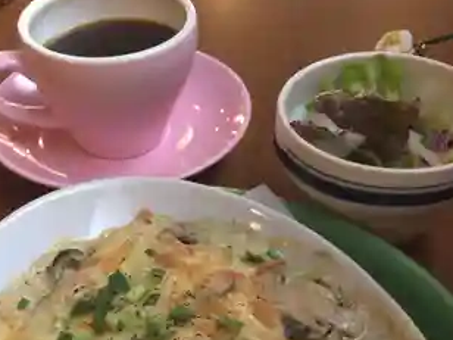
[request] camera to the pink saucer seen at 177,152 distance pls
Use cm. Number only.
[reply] 82.2
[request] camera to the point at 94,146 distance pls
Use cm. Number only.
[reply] 80.6
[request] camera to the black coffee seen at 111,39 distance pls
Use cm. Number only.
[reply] 80.4
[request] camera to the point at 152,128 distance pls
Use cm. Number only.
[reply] 80.1
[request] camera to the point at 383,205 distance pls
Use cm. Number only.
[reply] 73.1
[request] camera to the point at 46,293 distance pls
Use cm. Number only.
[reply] 71.4
